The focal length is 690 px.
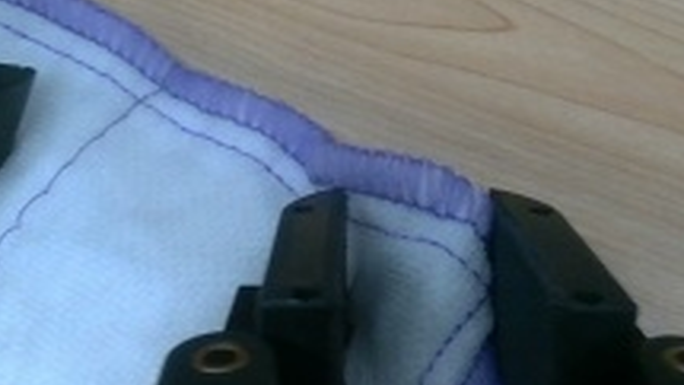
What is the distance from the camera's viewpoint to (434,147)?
128mm

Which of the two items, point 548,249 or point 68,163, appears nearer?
point 548,249

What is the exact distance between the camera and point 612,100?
131mm

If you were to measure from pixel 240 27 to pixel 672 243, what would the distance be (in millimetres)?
93

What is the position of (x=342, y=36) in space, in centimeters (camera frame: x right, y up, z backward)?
(0.0, 3.2, -14.3)

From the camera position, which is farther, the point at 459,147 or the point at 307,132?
the point at 459,147

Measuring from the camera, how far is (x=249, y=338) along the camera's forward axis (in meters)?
0.070

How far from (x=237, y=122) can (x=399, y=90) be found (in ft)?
0.132

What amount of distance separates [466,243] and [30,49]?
0.087 m

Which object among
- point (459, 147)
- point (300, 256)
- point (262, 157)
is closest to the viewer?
point (300, 256)

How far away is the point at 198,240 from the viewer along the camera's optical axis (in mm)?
95

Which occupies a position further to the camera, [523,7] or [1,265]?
[523,7]

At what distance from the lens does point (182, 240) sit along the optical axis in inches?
3.74

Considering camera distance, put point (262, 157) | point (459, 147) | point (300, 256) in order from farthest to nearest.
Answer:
1. point (459, 147)
2. point (262, 157)
3. point (300, 256)

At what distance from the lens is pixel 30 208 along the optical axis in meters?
0.101

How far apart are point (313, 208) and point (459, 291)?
0.84 inches

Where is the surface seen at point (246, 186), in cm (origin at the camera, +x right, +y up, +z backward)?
(-1.4, 0.1, -10.0)

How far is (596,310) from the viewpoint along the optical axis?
2.70 inches

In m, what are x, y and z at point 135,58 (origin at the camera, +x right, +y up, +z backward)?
(-0.035, 0.023, -0.118)

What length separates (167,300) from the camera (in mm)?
90

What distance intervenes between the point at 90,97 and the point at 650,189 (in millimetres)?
96

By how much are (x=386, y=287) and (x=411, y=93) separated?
0.183 feet

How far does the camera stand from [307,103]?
13.5cm
